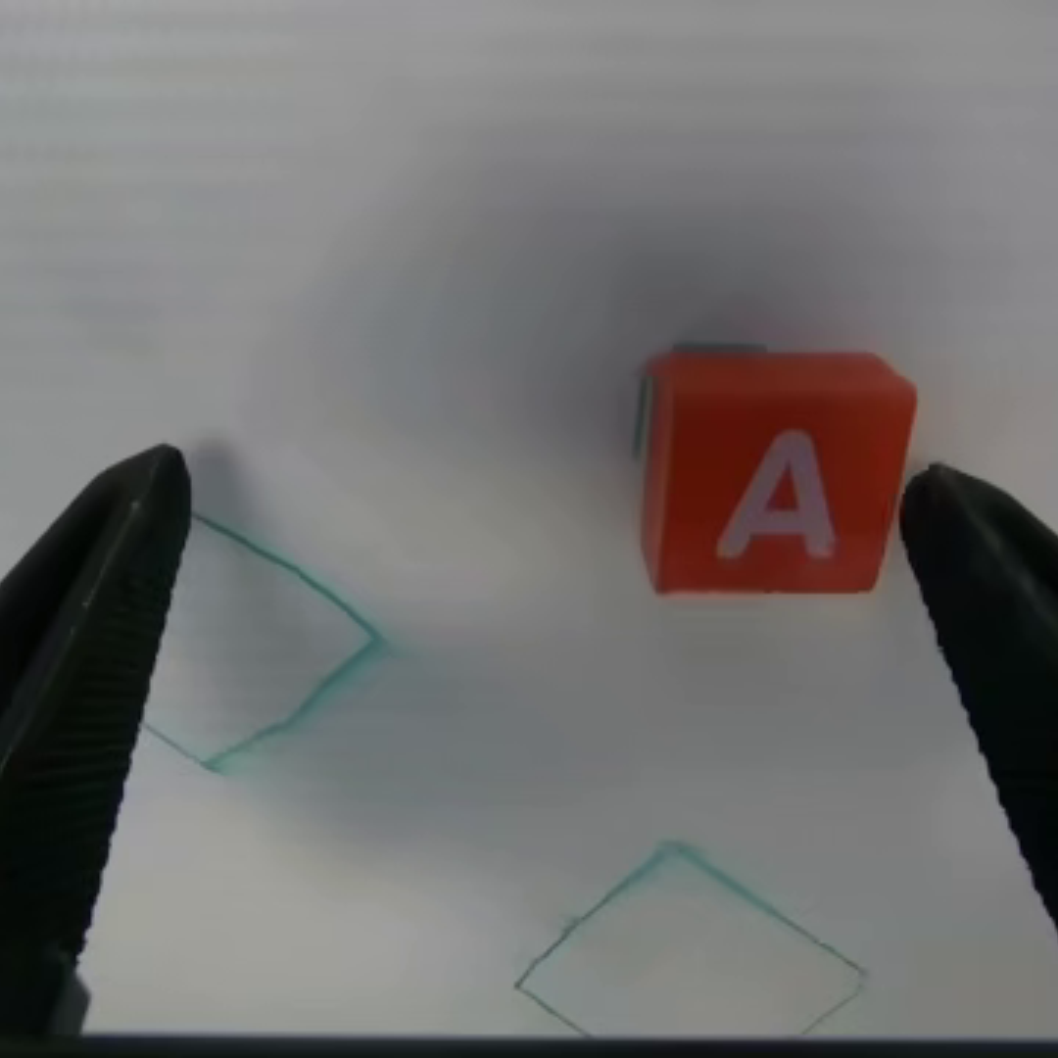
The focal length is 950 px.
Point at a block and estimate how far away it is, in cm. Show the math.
Location: (777, 471)
Edges: (778, 354), (778, 592)
Size in pixels = 592 − 354 = 238 px
True size ≈ 3.1 cm
Depth = focal length × true size / size in pixels = 950 × 3.1 / 238 = 12.4 cm
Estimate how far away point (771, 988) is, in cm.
18.5
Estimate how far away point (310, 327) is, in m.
0.126
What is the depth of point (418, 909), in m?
0.175
